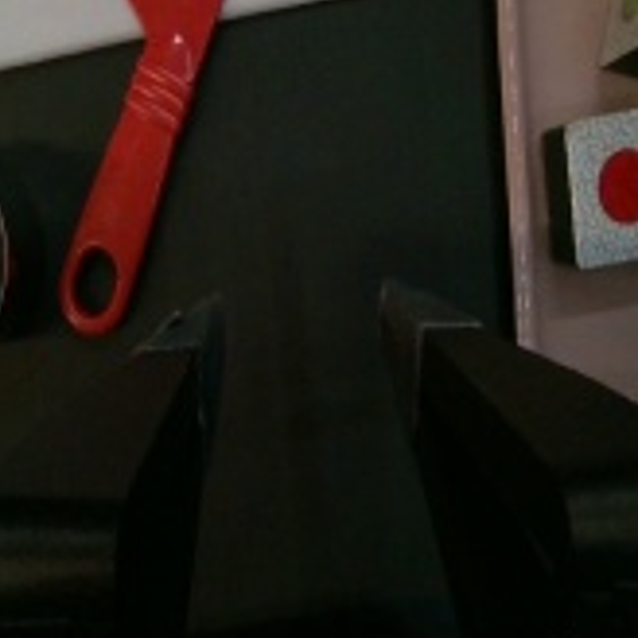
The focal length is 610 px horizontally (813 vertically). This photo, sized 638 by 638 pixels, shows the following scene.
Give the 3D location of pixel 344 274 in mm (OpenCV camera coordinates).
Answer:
(9, -12, 222)

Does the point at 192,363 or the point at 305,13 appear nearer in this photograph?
the point at 192,363

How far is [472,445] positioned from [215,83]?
0.15 metres

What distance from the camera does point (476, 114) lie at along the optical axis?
0.22 metres

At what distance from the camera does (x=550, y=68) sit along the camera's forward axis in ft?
0.71

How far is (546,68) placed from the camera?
217mm

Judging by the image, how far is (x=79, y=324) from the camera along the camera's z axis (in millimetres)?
212

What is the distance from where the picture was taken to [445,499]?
0.12m

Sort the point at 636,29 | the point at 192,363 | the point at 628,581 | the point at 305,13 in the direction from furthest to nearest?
the point at 305,13 → the point at 636,29 → the point at 192,363 → the point at 628,581

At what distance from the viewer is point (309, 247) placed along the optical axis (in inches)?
8.70

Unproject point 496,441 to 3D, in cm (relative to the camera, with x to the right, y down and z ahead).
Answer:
(2.5, 1.3, 9.1)

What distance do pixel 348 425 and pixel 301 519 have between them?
31mm

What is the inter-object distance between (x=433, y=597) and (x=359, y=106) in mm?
136

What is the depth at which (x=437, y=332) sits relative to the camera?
0.380 feet

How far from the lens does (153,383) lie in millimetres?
103

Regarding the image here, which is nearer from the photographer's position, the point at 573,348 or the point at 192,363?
the point at 192,363

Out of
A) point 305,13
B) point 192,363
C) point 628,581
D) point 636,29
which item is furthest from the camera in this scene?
point 305,13

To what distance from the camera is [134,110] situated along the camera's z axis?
208 millimetres

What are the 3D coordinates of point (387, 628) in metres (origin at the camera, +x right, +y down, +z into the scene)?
(0.024, 0.084, 0.232)

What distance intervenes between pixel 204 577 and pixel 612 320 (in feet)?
0.54

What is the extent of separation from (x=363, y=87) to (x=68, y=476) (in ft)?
0.55

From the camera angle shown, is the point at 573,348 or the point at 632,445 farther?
the point at 573,348

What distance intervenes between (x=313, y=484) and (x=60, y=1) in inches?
6.34
